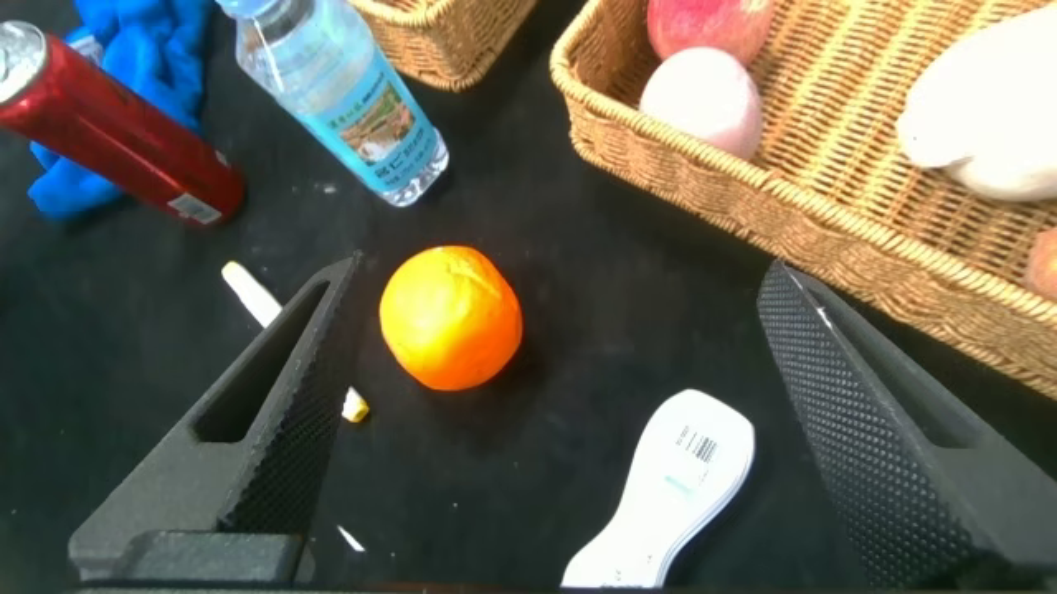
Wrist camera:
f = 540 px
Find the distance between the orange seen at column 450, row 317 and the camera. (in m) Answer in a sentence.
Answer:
Seen from the camera, the orange seen at column 450, row 317 lies at a depth of 0.256 m.
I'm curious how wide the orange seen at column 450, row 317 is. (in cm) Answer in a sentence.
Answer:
From the image, the width of the orange seen at column 450, row 317 is estimated at 7.4 cm.
